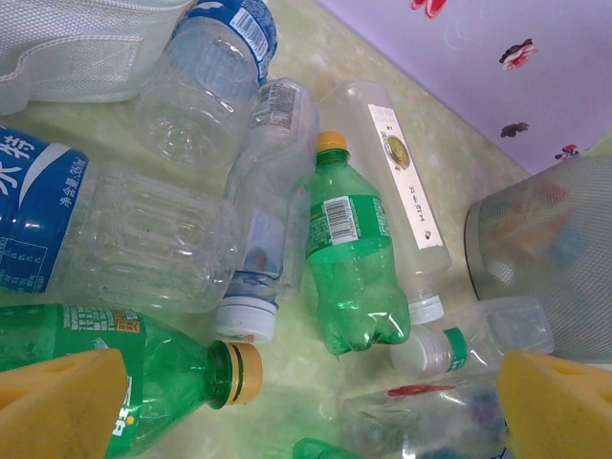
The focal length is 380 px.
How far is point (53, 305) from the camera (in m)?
0.14
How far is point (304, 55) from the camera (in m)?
0.37
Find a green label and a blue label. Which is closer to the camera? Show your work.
Green label: at (345, 219), depth: about 24.6 cm
Blue label: at (41, 172), depth: about 13.9 cm
Depths: 13.9 < 24.6
Answer: blue label
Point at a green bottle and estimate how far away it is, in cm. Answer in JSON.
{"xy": [361, 311], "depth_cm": 23.1}
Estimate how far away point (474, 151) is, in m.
0.54
